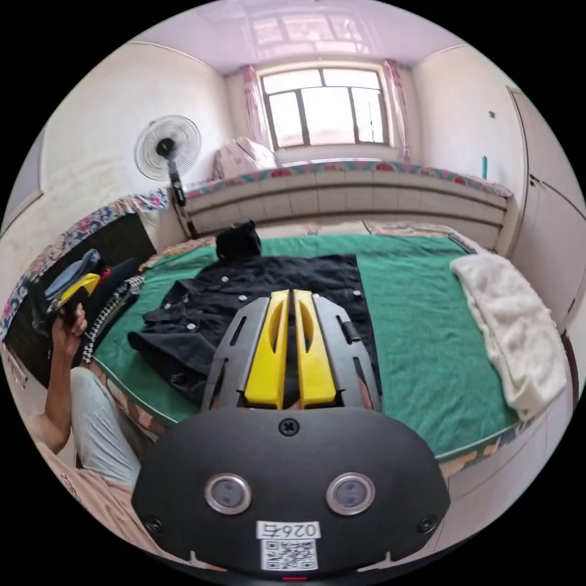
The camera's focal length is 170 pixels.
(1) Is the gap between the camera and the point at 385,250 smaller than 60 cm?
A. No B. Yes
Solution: A.
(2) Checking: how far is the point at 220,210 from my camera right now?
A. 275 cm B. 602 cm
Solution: A.
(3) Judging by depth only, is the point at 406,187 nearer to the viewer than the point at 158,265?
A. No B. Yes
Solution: A.
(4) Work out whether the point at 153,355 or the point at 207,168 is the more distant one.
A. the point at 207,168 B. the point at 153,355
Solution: A.
